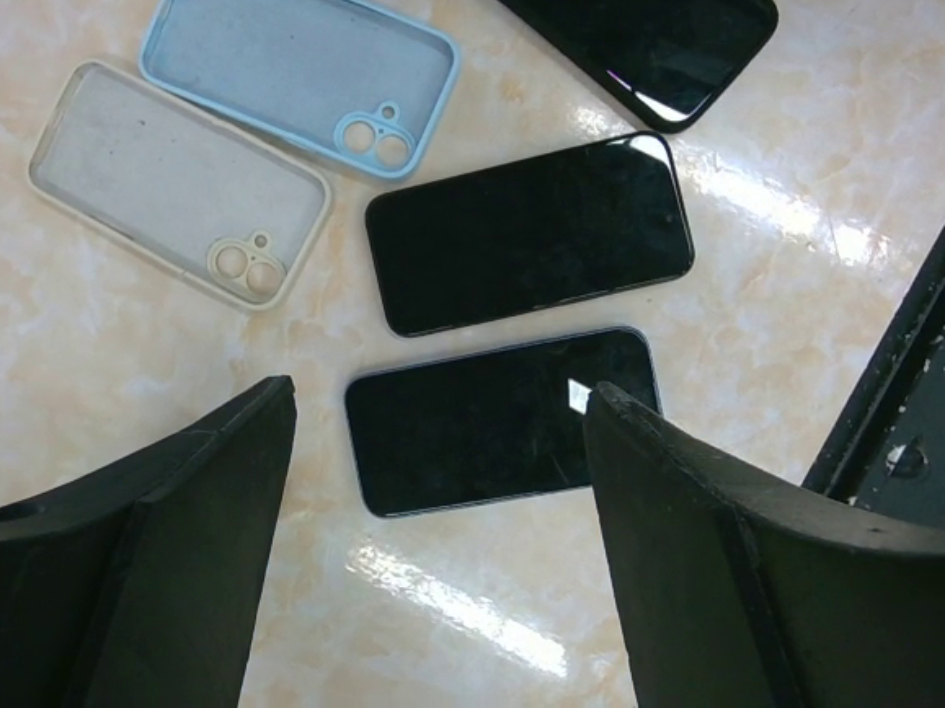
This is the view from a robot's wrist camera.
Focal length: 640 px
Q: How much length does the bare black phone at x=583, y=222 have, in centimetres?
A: around 14.6 cm
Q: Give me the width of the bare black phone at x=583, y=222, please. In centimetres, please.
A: around 6.9 cm
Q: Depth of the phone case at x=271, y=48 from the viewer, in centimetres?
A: around 31.6 cm
